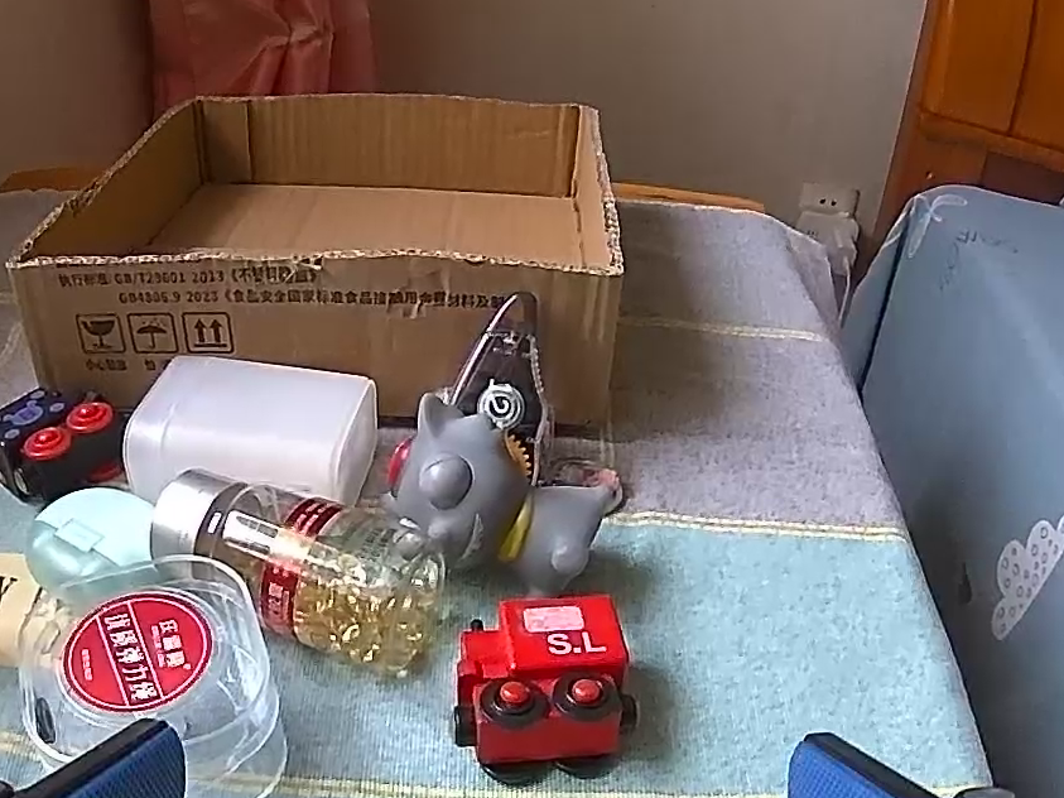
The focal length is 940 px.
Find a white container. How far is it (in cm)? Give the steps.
Pixel: (258, 422)
Opposite edges: (127, 427), (378, 432)
Size in pixels = sqrt((378 - 127)**2 + (432 - 427)**2) = 251 px
Actual size ~ 9.4 cm
Depth = focal length * actual size / size in pixels = 940 * 9.4 / 251 = 35.2 cm
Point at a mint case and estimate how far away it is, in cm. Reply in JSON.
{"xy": [87, 542], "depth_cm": 30.6}
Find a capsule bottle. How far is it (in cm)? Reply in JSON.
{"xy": [333, 573], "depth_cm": 28.1}
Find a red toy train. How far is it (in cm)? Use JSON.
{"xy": [548, 687], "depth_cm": 26.8}
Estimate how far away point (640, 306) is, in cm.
49.0
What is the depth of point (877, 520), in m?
0.370
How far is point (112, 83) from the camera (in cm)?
85.7
